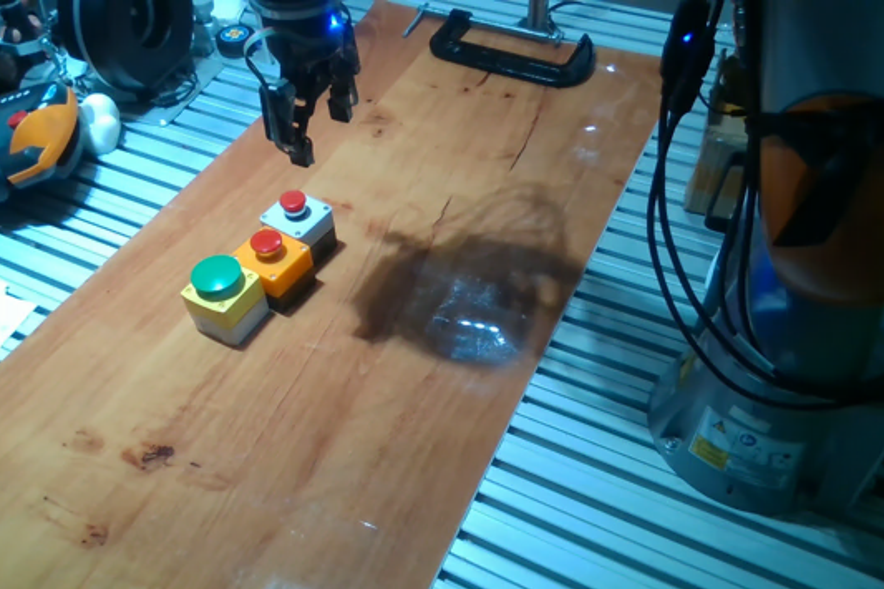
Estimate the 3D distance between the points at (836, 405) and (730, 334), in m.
0.105
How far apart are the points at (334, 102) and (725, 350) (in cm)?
48.9
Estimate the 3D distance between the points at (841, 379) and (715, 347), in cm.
10.4
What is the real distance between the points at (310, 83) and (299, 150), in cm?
7.0
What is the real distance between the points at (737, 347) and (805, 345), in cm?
5.4
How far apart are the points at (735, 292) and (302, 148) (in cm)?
44.8
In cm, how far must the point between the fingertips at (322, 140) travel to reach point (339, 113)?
4.4
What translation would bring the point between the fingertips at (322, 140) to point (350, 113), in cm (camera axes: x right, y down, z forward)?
3.0, -3.3, 1.6
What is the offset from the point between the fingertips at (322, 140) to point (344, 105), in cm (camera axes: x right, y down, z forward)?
2.3, -4.1, 0.9
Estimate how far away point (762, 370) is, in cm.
66.6
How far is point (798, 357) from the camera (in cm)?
65.5
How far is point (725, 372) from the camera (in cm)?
69.5
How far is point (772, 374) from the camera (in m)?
0.662
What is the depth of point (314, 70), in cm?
76.4
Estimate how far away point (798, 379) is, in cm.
65.5
